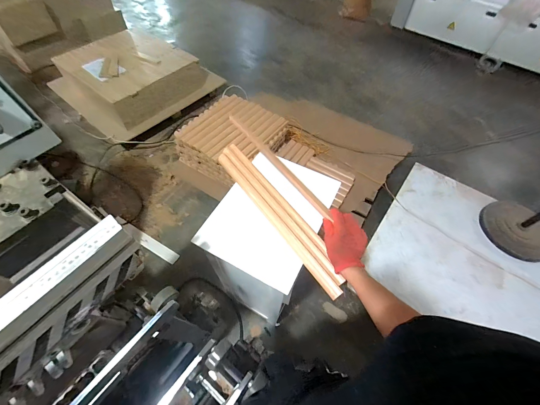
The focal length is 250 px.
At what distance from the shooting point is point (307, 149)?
172.4 centimetres

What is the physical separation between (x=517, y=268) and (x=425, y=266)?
419 mm

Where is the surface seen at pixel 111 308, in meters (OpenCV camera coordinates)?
(-0.626, 0.417, 0.980)

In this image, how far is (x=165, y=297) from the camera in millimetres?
547

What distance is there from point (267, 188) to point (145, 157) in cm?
153.8

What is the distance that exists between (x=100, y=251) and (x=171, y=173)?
62.78 inches

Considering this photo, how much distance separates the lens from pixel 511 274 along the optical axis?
1.35m

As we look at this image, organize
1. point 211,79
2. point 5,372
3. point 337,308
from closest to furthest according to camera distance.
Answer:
point 5,372 → point 337,308 → point 211,79

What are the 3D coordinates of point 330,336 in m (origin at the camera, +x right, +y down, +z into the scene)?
(0.329, 0.730, 1.356)

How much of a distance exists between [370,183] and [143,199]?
154.6cm

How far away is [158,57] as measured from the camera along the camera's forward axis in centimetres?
204.3

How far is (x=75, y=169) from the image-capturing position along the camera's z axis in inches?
68.04

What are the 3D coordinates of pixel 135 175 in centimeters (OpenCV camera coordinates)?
(-98.2, -19.5, 181.7)

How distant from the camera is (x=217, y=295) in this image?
137.1cm

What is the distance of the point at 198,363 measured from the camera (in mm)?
474

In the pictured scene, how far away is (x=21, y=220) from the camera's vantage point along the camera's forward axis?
305 millimetres

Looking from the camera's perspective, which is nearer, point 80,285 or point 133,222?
point 80,285

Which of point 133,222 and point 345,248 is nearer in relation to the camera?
point 345,248

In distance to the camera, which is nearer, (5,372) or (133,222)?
(5,372)

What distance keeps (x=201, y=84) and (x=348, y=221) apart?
2040 mm

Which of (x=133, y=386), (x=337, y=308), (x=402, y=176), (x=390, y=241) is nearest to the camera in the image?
(x=133, y=386)

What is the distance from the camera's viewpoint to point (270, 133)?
1.57 meters

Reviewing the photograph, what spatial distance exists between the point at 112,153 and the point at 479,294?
2.56 m
